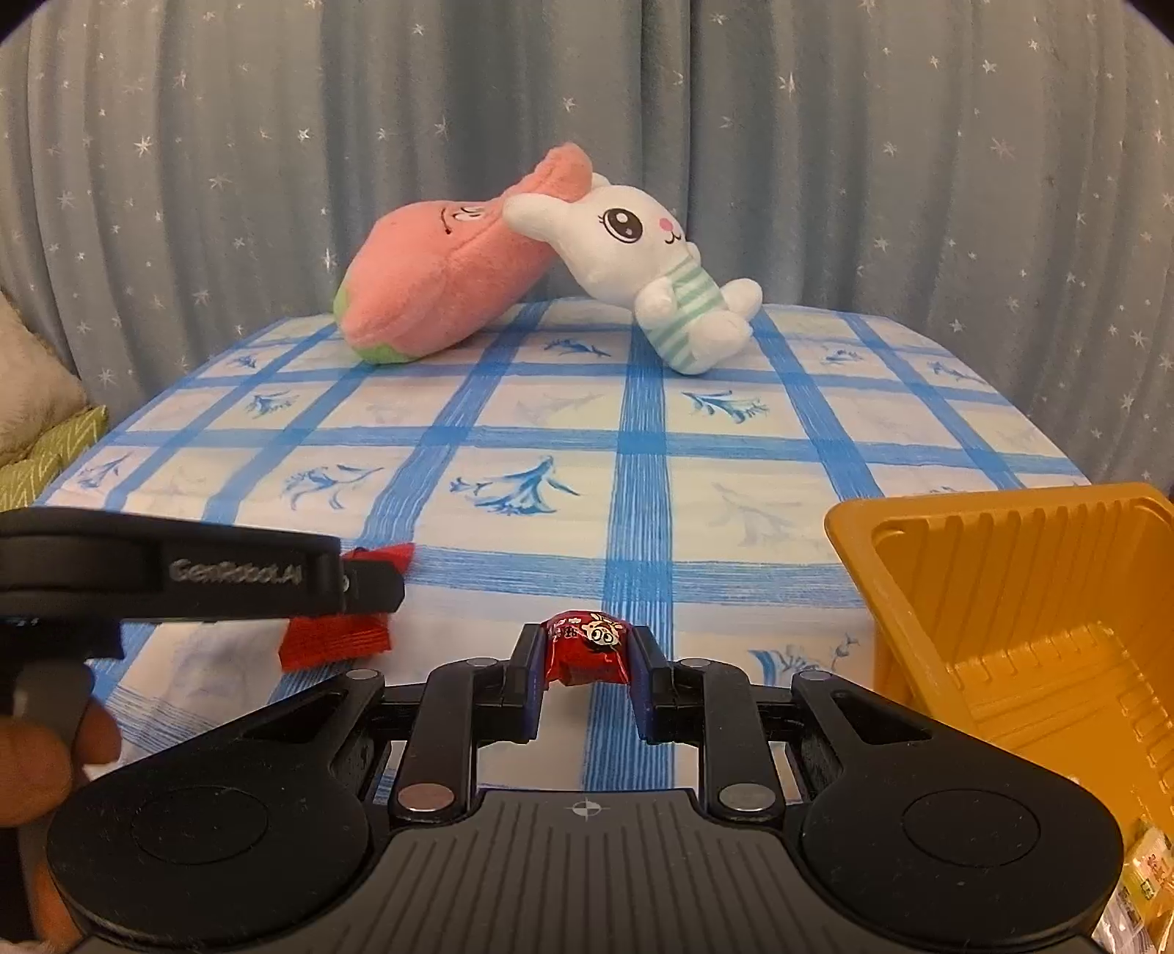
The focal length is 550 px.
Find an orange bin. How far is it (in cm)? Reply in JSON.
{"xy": [1025, 610], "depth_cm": 16.4}
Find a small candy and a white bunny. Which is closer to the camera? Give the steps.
Small candy: at (585, 641), depth ≈ 13.4 cm
White bunny: at (617, 240), depth ≈ 32.2 cm
Comparison: 13.4 < 32.2
Answer: small candy
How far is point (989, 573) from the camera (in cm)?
15.6
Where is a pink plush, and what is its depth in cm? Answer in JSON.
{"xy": [434, 273], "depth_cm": 35.6}
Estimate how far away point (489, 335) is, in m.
0.474
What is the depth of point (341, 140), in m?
0.512
